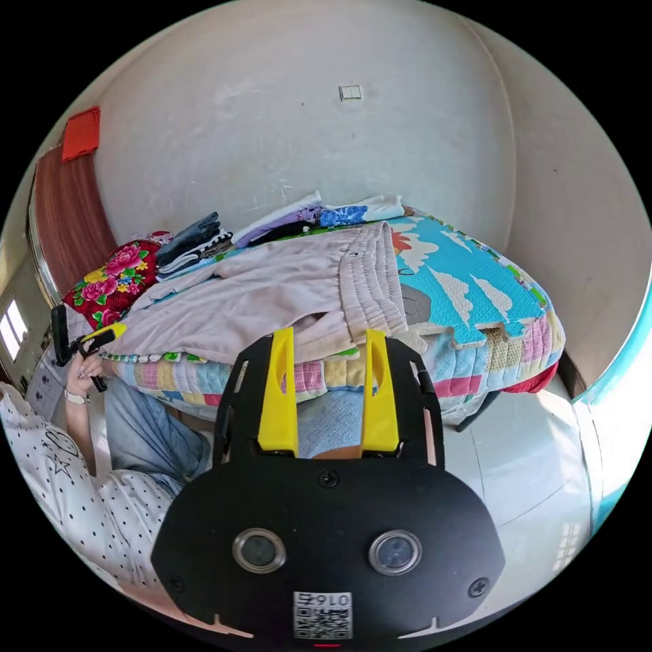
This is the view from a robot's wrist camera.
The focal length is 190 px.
ok so the surface at (271, 417) and the surface at (357, 332), which one is further away from the camera in this shot
Reply in plain English.
Depth comparison of the surface at (271, 417) and the surface at (357, 332): the farther is the surface at (357, 332).
What is the direct line distance between the surface at (357, 332) and the surface at (429, 186)? Reply in plain English.
Taking depth into account, the surface at (357, 332) and the surface at (429, 186) are 153.3 cm apart.
am i right that the surface at (418, 454) is further from camera than the surface at (331, 402)
no
Is the surface at (166, 357) less than 74 cm from the camera?
yes
